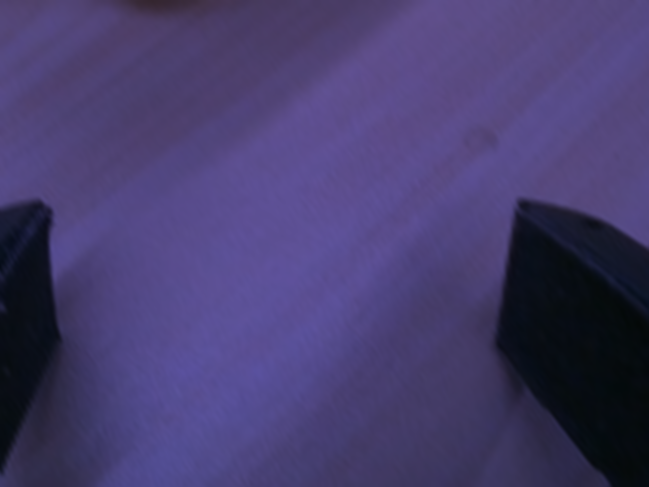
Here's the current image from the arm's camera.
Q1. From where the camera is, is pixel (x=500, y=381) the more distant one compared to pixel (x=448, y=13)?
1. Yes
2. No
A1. 2. No

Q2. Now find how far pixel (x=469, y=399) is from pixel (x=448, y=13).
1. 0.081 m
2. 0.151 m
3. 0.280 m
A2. 1. 0.081 m

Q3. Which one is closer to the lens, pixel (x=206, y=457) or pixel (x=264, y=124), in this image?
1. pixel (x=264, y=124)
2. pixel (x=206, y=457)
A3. 2. pixel (x=206, y=457)

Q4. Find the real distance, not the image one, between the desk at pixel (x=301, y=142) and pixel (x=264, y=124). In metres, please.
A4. 0.008 m

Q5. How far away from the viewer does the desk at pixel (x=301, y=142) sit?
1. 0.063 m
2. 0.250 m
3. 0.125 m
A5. 3. 0.125 m

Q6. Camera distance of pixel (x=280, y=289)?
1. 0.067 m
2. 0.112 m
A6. 2. 0.112 m

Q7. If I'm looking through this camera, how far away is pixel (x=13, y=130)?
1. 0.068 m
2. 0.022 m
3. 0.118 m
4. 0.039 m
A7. 3. 0.118 m

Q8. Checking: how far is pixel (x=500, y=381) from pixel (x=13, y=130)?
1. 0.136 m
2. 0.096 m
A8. 2. 0.096 m

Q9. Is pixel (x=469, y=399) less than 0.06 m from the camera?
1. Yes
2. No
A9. 2. No

